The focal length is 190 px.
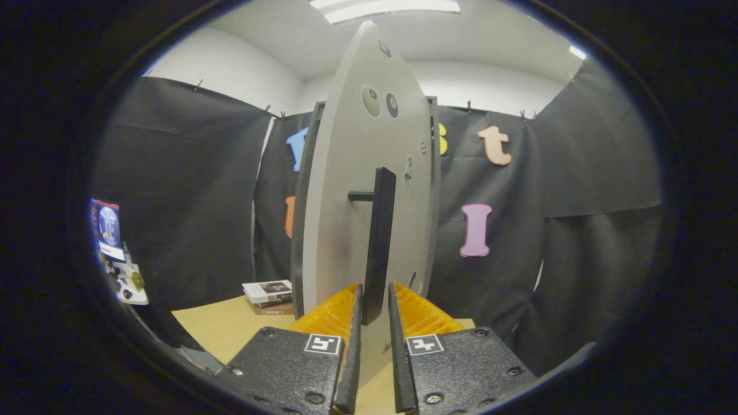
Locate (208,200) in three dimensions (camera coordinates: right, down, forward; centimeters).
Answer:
(-81.6, -4.3, 72.0)

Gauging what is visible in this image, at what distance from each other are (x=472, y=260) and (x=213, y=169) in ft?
4.460

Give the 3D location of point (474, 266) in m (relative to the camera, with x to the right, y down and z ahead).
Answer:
(0.471, 0.300, 0.728)

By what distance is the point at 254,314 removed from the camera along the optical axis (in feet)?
1.188

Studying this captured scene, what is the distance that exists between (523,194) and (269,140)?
1.342 meters

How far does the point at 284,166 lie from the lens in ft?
2.935

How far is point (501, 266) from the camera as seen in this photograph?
0.669 m

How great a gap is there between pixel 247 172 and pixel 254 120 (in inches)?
14.78

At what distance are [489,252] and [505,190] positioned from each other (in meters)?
0.324

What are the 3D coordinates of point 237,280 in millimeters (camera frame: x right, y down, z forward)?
(-747, 470, 819)

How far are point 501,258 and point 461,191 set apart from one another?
1.312 feet

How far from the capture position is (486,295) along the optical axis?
67.9cm

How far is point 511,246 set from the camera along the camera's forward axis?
658mm

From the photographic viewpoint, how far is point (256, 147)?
92.9cm

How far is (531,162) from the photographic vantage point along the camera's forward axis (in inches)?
24.45

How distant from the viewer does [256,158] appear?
93.6 centimetres

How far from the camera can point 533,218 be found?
24.11 inches

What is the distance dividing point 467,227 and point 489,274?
283 millimetres
